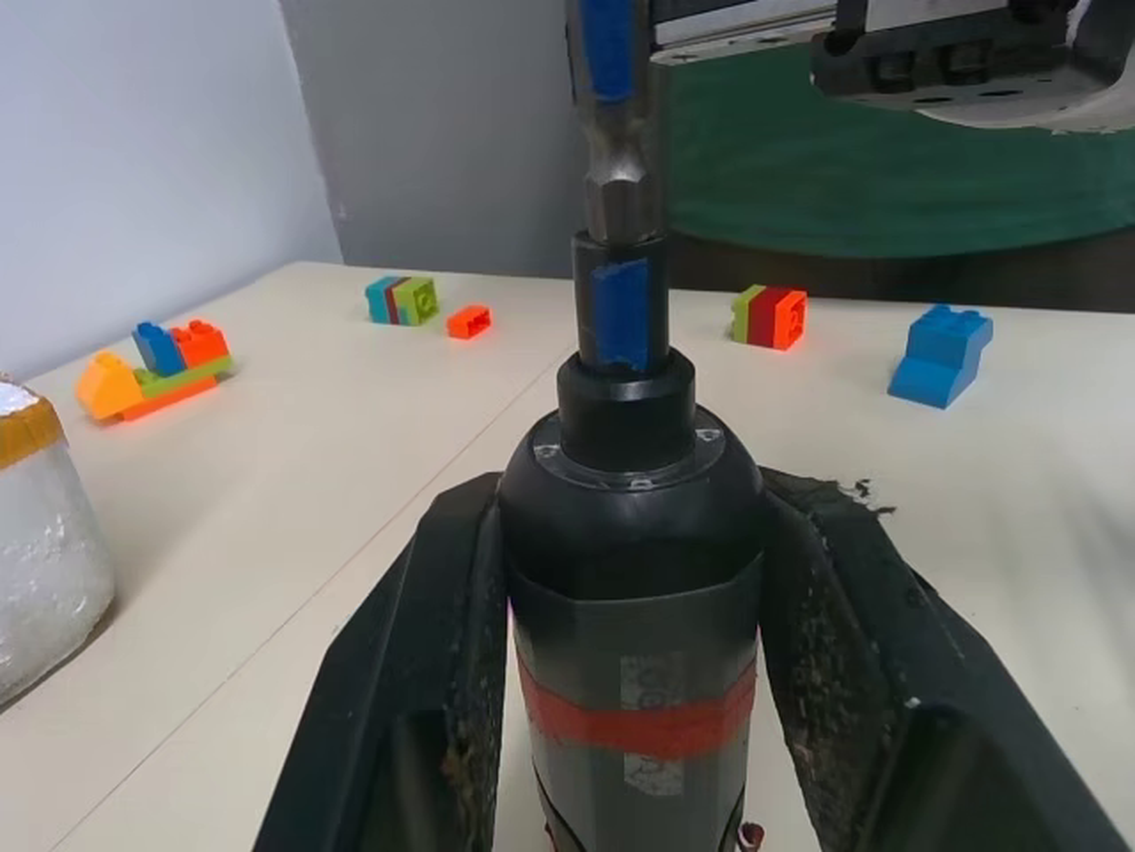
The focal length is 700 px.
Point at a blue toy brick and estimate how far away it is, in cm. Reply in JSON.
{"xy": [164, 359], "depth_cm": 47.1}
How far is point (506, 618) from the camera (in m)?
0.09
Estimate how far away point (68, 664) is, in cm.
27.2
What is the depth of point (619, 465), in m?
0.08
